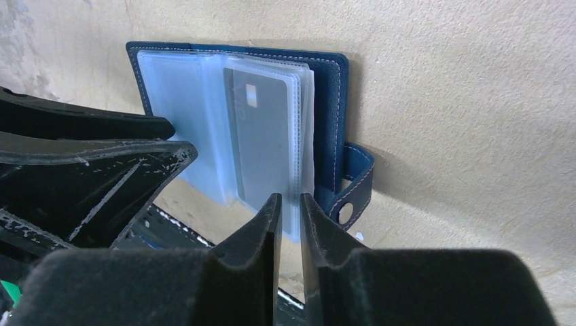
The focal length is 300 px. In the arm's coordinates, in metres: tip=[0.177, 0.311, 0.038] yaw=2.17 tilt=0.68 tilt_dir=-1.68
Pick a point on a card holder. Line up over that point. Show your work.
Card holder: at (342, 159)
Going straight down, the gripper lands at: (294, 194)
Offset right in the picture ≈ 0.018 m
Offset up in the picture ≈ 0.017 m
Picture right, in the arm's axes = (cos(yaw), sin(yaw)) = (cos(2.17), sin(2.17)) = (-0.564, 0.826)
Picture up, in the arm's axes = (-sin(yaw), cos(yaw)) = (-0.826, -0.564)
Move = offset right * picture right + offset up * picture up = 0.018 * (-0.564, 0.826) + 0.017 * (-0.826, -0.564) = (-0.024, 0.005) m
New position = tip + move = (0.177, 0.311) + (-0.024, 0.005) = (0.153, 0.316) m
Length of the move = sqrt((-0.024)^2 + 0.005^2) = 0.025 m
Lined up before the move (within 0.02 m)? 0.025 >= 0.02, so no
